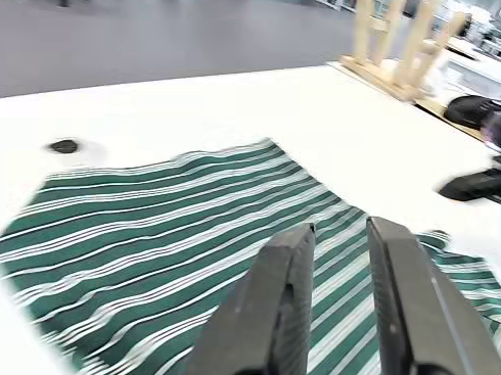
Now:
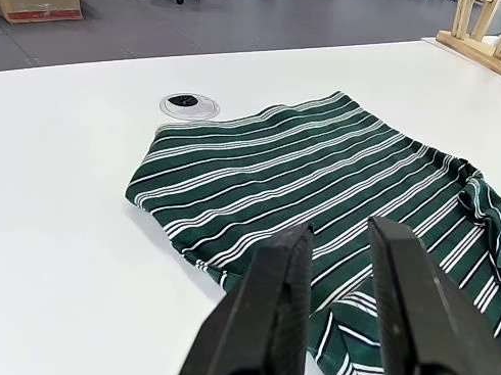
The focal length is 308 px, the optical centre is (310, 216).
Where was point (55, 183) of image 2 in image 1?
out of view
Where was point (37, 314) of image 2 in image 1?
out of view
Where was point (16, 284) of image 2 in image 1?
out of view
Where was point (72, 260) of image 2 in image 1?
out of view
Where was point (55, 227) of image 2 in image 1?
out of view
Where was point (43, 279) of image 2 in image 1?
out of view
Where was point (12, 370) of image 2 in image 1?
out of view
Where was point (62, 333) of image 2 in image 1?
out of view
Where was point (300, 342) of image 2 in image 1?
on the gripper
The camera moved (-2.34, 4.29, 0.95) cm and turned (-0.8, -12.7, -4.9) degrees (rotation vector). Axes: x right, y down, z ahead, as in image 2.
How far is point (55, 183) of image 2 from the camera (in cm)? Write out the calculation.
Match in image 1: out of view, so can't triangulate
Depth ≈ 26.0 cm
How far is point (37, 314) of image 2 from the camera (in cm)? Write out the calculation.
Match in image 1: out of view, so can't triangulate
Depth ≈ 18.4 cm
